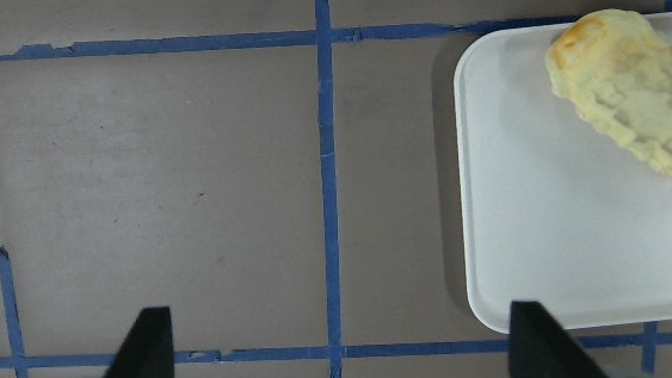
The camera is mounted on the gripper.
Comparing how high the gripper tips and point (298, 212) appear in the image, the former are lower.
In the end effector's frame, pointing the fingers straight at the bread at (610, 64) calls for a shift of 179 millimeters to the right and 73 millimeters up.
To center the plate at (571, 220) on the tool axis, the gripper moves 186 millimeters to the right and 39 millimeters down.
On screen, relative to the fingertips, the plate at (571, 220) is higher.
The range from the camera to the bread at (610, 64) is 337 millimeters.
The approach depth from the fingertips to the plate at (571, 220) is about 236 millimeters.
